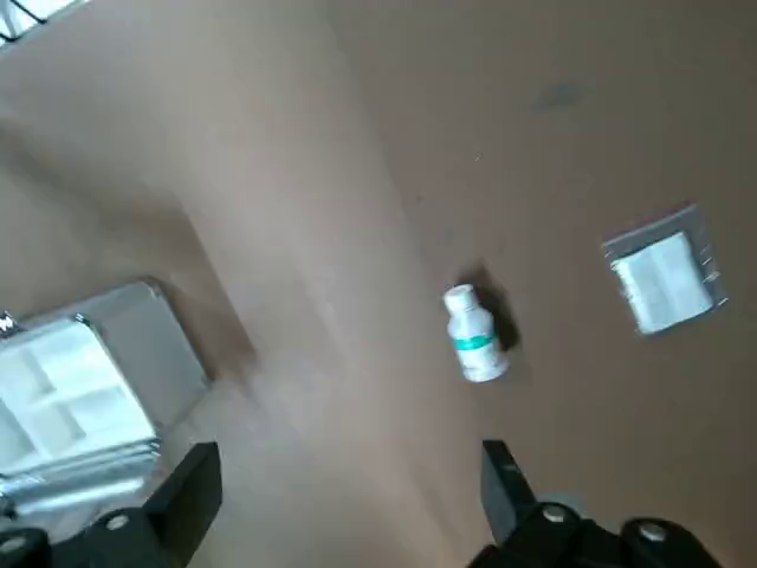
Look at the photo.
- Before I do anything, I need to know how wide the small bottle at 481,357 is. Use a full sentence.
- For the small bottle at 481,357, the width is 44 mm.
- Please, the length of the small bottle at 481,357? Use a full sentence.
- The length of the small bottle at 481,357 is about 102 mm.
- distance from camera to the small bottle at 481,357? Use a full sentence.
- The estimated depth of the small bottle at 481,357 from the camera is 476 mm.
